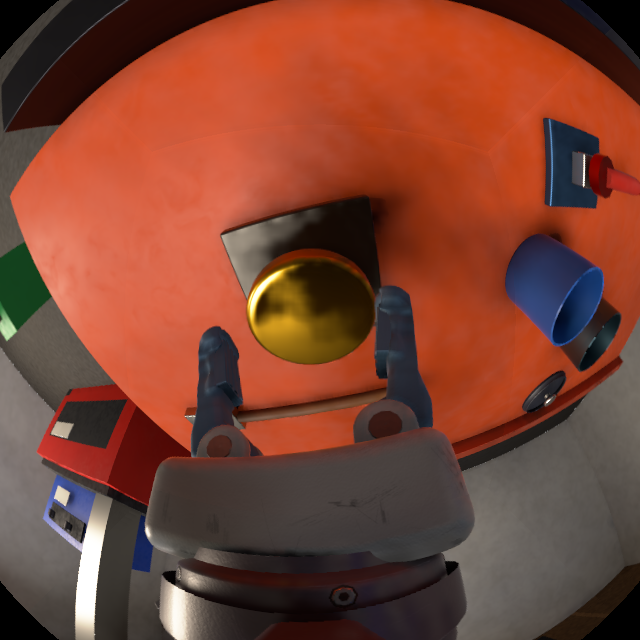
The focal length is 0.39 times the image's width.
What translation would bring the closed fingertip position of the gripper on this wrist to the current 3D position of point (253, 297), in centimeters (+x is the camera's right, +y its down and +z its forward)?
(-2.8, -1.4, 1.3)

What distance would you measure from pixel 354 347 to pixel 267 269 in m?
0.075

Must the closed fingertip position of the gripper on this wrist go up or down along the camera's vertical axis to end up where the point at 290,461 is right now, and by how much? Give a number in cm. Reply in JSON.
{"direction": "down", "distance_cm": 2.7}

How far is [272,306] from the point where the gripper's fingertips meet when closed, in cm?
2.7

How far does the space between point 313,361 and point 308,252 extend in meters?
0.075

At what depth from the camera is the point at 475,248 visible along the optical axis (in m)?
0.189

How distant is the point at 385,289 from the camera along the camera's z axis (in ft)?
0.348

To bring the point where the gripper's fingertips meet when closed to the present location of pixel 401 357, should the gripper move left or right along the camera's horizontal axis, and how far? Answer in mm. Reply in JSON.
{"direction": "right", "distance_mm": 37}

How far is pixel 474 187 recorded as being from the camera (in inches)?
6.14

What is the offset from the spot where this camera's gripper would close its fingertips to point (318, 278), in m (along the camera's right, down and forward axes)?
(0.008, -0.024, 0.009)

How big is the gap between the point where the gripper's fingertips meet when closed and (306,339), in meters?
0.035

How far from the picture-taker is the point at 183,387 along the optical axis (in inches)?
10.96

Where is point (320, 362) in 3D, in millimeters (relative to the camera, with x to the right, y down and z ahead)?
(0, 29, 169)

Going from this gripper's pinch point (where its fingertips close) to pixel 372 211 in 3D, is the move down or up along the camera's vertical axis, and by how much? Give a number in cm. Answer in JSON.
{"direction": "up", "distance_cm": 8.2}

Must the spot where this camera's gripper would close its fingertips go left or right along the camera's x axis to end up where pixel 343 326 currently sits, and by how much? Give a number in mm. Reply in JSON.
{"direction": "right", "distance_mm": 23}

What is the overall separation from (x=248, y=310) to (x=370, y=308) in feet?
0.235

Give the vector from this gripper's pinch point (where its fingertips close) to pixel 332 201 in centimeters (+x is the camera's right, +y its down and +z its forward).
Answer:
(1.8, -8.3, 3.5)

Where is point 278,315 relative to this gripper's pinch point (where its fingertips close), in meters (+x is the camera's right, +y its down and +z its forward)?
(-0.015, -0.004, 0.021)

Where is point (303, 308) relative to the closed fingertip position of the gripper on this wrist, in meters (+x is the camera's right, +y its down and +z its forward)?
(0.000, -0.008, 0.019)

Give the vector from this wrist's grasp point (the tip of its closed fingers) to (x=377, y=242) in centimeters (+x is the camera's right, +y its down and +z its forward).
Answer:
(5.4, -6.2, 6.3)
